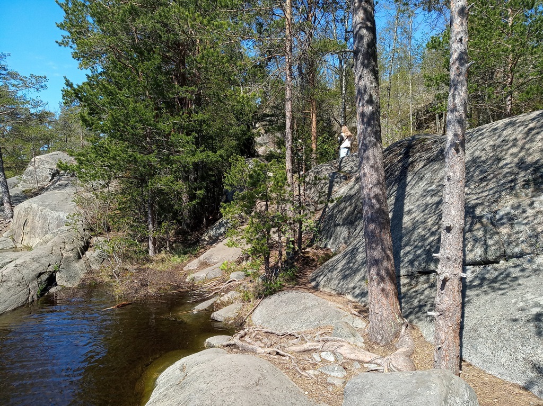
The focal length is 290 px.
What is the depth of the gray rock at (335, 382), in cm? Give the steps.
Opposite edges: (327, 379), (343, 383)
True size ≈ 24.2 cm
Apparent size = √((343 − 327)² + (383 − 379)²) = 16 px
Distance from the camera = focal length × true size / apparent size = 290 × 24.2 / 16 = 438.6 cm
